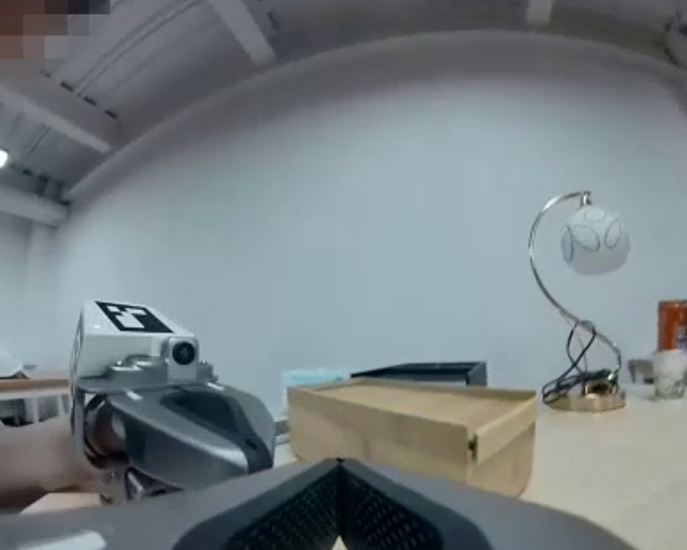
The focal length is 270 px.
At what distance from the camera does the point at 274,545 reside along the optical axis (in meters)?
0.052

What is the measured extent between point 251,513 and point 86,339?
14.9 cm

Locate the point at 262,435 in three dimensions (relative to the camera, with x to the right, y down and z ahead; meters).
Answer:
(-0.038, 0.072, 0.105)

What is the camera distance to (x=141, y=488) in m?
0.103

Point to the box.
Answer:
(417, 415)

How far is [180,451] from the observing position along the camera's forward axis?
8.8 centimetres

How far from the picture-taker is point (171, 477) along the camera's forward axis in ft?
0.283

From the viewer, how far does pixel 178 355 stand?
0.531 feet

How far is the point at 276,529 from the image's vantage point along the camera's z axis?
5.5 cm

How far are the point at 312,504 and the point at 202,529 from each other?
0.043 metres

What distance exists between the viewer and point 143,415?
9.9 centimetres

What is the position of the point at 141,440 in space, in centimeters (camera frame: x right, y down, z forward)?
(-9.7, 7.3, 9.2)

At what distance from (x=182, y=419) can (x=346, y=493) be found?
8.6 centimetres

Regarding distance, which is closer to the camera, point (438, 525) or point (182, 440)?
point (438, 525)

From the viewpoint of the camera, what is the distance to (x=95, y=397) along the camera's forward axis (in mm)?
108

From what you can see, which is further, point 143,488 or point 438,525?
point 143,488

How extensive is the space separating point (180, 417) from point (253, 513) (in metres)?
0.078
